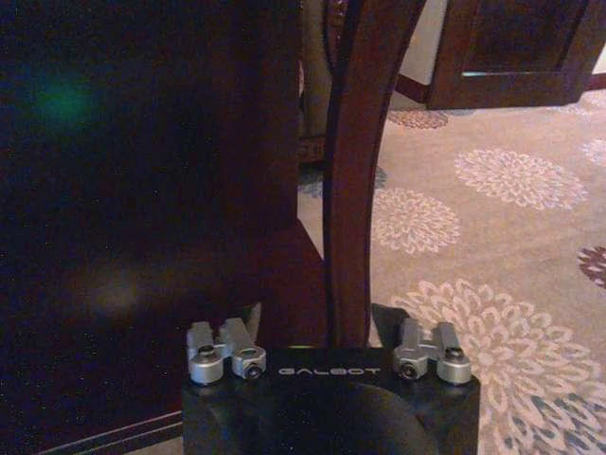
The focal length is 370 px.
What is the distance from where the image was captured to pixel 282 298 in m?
0.784

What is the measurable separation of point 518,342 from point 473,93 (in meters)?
1.476

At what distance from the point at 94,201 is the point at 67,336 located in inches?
10.21

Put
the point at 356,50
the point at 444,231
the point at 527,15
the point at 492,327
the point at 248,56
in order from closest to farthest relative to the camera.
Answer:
the point at 356,50, the point at 248,56, the point at 492,327, the point at 444,231, the point at 527,15

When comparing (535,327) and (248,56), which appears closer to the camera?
(248,56)

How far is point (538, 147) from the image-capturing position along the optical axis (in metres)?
1.545

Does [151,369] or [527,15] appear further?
[527,15]

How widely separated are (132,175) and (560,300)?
3.220ft

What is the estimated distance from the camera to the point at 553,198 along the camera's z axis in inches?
48.63

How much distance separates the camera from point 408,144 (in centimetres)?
154.2

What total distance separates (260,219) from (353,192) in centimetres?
43.3

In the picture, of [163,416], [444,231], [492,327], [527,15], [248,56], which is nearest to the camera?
[163,416]

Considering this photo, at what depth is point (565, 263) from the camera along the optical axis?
97.7cm

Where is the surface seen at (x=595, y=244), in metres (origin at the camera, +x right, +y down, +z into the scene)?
(0.845, 0.041, 1.046)

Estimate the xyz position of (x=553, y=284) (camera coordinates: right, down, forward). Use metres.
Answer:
(0.635, 0.138, 0.916)

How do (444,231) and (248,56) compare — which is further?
(444,231)

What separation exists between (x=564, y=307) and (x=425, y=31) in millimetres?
1523

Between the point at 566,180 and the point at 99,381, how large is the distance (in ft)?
5.093

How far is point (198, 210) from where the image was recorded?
0.784 m

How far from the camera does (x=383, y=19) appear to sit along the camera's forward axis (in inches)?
14.12

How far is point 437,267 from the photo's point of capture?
956mm

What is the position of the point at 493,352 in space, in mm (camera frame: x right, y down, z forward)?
(404, 253, 761)

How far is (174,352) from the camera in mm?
679
